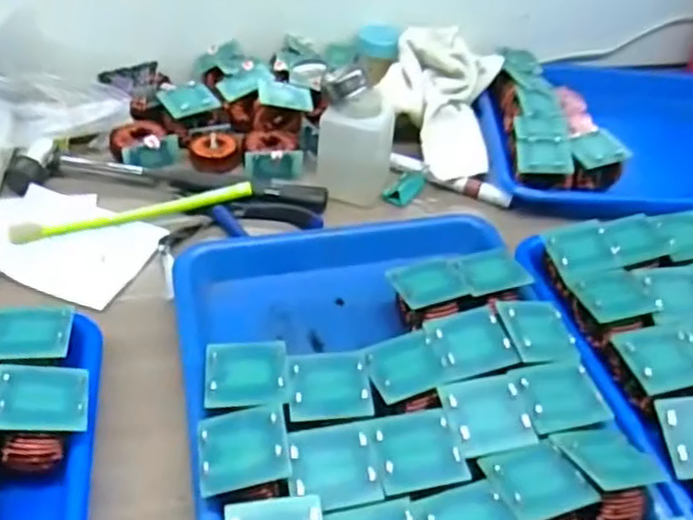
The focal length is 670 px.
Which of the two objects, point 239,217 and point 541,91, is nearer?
point 239,217

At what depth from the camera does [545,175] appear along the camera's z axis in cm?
56.9

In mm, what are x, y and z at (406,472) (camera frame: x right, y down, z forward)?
(31, 111, 348)

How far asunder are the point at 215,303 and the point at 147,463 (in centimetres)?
12.6

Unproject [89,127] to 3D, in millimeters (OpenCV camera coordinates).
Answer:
(-227, -117, 589)

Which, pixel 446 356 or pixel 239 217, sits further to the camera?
pixel 239 217

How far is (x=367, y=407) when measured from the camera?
375mm

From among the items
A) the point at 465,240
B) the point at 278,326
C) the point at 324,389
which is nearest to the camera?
the point at 324,389

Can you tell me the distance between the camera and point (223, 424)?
1.176 feet

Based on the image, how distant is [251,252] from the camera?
51.0 cm

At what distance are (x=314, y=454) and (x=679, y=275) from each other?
0.308 m

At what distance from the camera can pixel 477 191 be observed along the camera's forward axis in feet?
2.000

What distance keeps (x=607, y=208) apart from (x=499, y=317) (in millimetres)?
201

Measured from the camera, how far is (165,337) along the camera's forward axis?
0.471 metres

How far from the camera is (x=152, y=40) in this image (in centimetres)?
67.0

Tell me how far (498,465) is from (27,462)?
0.265 m

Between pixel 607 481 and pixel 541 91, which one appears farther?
pixel 541 91

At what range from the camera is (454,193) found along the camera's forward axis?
24.48 inches

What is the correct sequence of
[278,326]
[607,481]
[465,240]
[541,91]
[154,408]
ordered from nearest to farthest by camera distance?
1. [607,481]
2. [154,408]
3. [278,326]
4. [465,240]
5. [541,91]

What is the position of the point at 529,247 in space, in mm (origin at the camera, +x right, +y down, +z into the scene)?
(142, -10, 517)

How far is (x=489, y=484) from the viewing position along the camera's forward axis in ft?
1.145

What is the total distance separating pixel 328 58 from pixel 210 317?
0.345 metres

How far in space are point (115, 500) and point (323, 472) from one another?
0.427 feet
